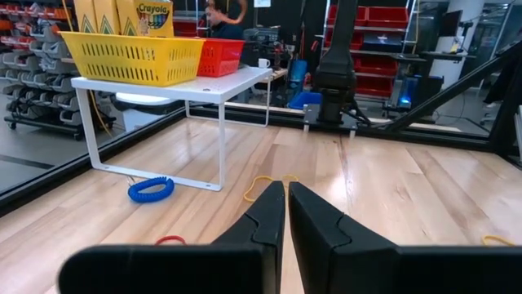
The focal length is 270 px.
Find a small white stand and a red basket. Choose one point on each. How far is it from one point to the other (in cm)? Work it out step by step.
Small white stand: pixel (209, 90), depth ≈ 33.5 cm
Red basket: pixel (385, 16), depth ≈ 354.7 cm
Gap across the image ≈ 243.3 cm
Depth gap = 354.7 - 33.5 = 321.2 cm
Total distance = √(gap across the image² + depth gap²) = √(243.3² + 321.2²) = 402.9 cm
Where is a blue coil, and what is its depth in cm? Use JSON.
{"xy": [140, 197], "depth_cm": 33.3}
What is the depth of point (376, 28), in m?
3.562
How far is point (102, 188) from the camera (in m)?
0.361
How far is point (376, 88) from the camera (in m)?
3.672
